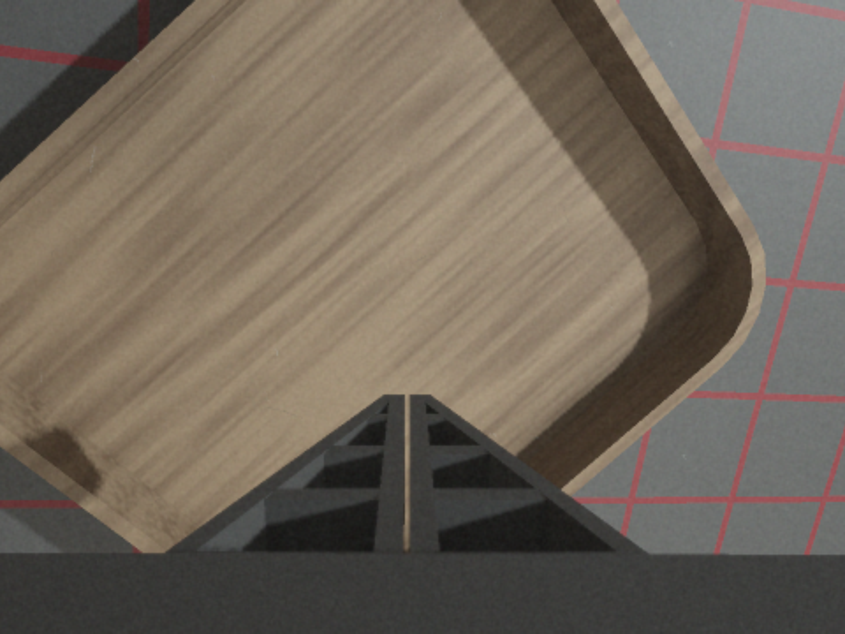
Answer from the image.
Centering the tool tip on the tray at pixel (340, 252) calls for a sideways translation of 2 cm to the left.
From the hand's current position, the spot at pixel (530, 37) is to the right.
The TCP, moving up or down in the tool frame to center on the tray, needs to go 3 cm up.
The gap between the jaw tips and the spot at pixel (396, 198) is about 9 cm.
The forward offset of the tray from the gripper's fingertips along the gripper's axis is 8 cm.
